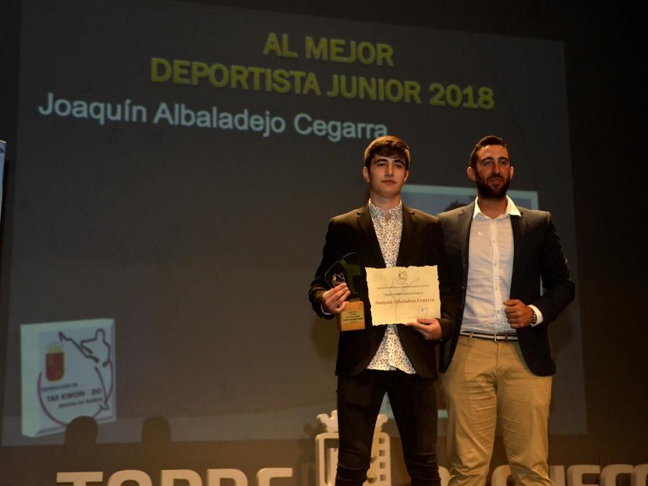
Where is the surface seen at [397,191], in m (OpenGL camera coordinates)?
(0.26, 0.18, -2.61)

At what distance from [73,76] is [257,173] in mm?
1038

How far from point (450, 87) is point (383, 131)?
0.49 m

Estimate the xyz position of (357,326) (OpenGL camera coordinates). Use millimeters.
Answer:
(107, -264, -2390)

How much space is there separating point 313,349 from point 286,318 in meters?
0.22

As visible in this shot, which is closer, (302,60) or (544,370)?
(544,370)

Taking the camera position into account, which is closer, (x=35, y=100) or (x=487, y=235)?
(x=487, y=235)

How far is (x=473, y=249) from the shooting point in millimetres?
2796

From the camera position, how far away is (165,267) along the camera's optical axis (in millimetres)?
3787

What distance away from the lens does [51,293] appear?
11.9 feet

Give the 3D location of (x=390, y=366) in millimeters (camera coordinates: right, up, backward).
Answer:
(217, -402, -2454)

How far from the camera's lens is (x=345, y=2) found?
4246 millimetres

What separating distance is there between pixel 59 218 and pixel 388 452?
6.39 ft

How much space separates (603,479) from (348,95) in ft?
8.22

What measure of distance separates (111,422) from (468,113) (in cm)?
255

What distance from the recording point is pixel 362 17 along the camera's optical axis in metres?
4.26

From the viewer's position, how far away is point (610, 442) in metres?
4.26

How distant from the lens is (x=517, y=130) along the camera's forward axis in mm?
4378

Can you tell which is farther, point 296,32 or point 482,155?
point 296,32

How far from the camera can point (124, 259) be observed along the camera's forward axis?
3743 mm

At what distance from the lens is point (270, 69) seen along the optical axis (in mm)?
4052
